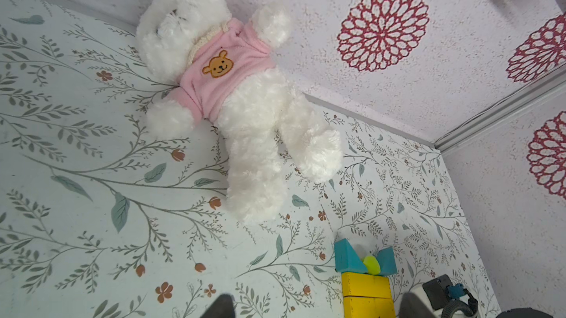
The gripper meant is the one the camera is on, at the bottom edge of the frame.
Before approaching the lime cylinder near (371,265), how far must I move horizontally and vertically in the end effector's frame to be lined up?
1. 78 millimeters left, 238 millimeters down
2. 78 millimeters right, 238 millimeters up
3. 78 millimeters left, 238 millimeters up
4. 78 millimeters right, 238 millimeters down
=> 4.
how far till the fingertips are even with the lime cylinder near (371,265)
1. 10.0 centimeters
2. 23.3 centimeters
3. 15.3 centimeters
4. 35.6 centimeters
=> 2.
